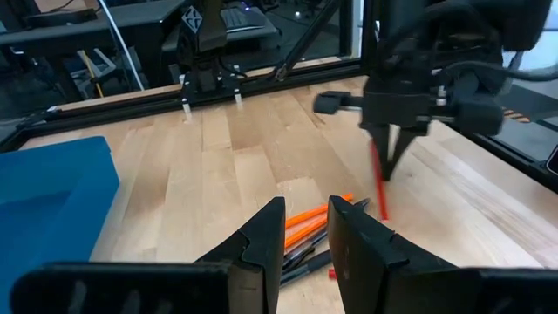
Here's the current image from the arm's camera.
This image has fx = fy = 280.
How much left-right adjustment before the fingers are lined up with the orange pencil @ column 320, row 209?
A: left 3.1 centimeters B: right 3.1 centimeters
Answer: B: right 3.1 centimeters
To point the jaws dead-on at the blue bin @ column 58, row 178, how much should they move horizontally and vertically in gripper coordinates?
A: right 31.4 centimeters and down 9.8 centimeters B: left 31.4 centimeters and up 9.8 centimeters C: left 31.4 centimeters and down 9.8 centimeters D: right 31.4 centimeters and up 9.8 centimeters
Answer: C: left 31.4 centimeters and down 9.8 centimeters
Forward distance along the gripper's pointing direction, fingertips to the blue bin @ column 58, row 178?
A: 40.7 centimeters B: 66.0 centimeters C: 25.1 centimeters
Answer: C: 25.1 centimeters
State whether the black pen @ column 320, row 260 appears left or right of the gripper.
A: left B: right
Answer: B: right
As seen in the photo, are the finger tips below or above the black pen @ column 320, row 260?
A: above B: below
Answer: A: above
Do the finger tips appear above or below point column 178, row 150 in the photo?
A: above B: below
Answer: B: below
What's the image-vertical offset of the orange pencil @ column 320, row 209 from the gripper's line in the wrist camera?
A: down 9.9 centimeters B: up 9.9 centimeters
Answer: A: down 9.9 centimeters
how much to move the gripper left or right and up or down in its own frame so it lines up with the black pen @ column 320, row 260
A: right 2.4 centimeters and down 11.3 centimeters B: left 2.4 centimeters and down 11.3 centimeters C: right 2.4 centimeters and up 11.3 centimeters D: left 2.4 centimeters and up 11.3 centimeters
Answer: A: right 2.4 centimeters and down 11.3 centimeters
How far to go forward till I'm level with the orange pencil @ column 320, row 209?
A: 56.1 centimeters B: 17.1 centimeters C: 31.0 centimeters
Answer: B: 17.1 centimeters
